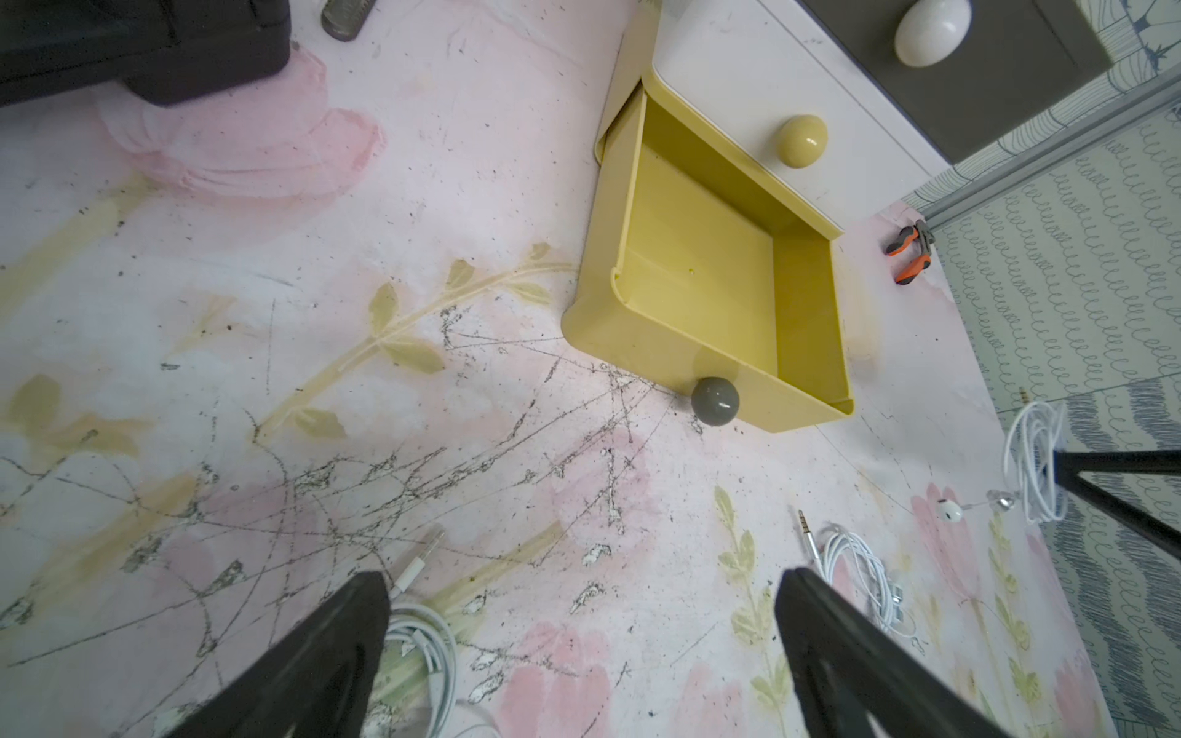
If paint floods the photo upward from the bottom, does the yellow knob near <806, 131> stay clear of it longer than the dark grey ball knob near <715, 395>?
yes

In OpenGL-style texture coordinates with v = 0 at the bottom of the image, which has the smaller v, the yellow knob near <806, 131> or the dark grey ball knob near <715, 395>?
the dark grey ball knob

